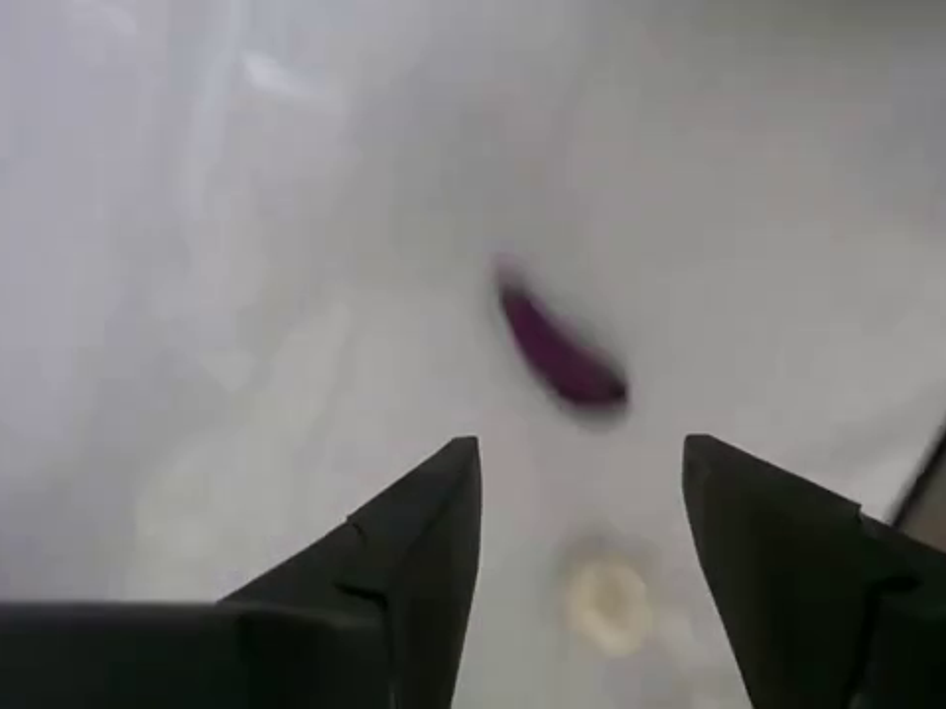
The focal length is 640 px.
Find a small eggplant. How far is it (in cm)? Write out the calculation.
Position in the image: (560, 351)
Opposite edges: (500, 300), (614, 408)
Apparent size = sqrt((614 - 500)^2 + (408 - 300)^2) = 157 px
Actual size: about 5.3 cm
Distance from the camera = focal length * actual size / apparent size = 640 * 5.3 / 157 = 21.6 cm
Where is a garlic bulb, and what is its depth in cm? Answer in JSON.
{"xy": [606, 603], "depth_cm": 25.9}
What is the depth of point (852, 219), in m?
0.217
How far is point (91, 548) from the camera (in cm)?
21.2
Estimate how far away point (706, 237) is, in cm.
21.1
